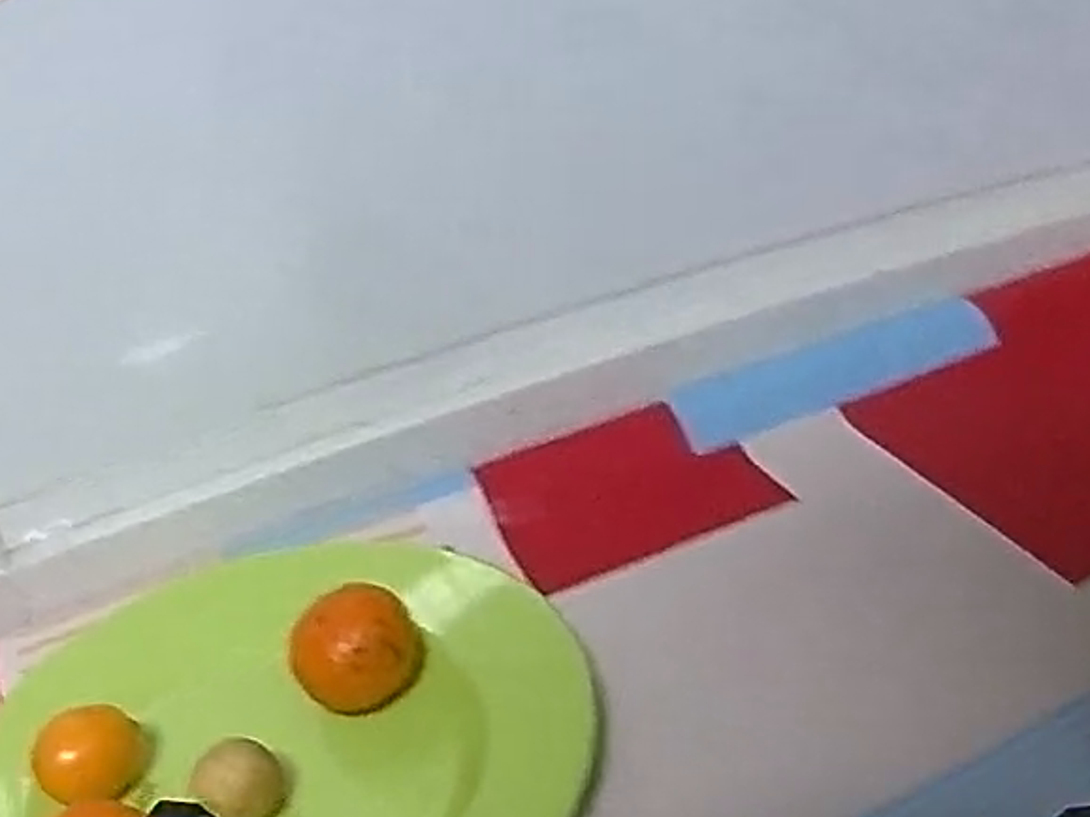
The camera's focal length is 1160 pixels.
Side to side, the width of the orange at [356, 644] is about 41mm.
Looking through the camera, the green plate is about 311mm away.
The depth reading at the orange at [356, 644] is 338mm.
